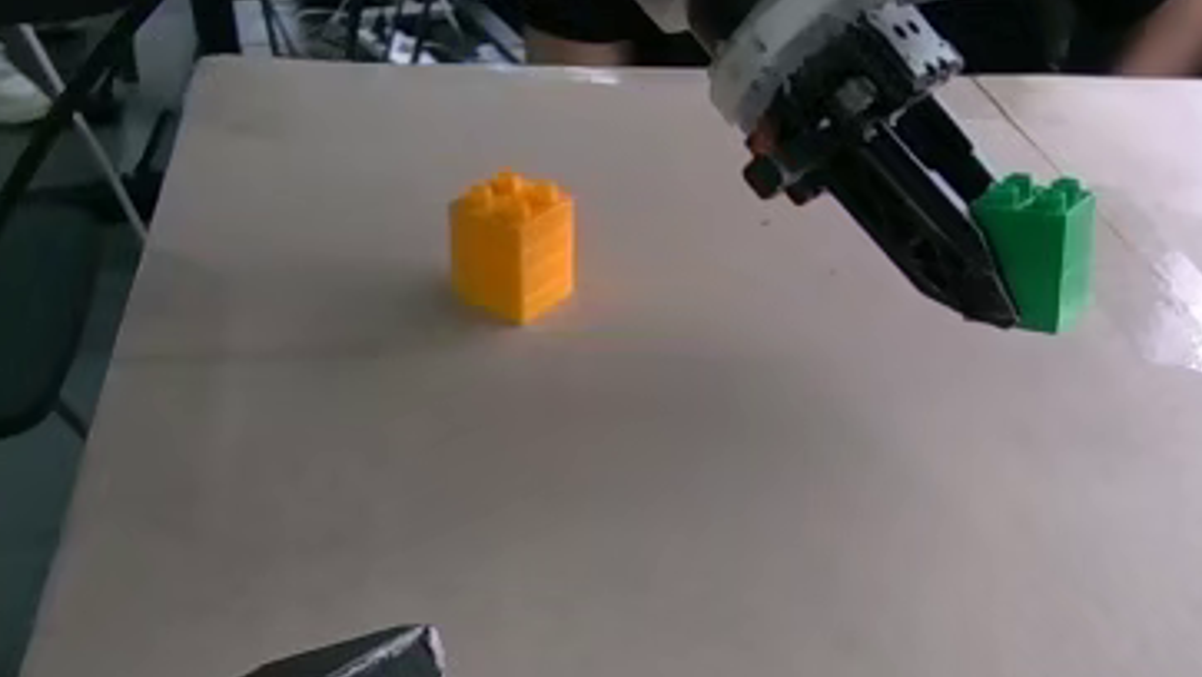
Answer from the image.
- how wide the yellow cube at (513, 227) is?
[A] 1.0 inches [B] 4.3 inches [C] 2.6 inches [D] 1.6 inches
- D
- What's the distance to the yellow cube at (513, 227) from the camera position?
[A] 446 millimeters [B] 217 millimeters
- A
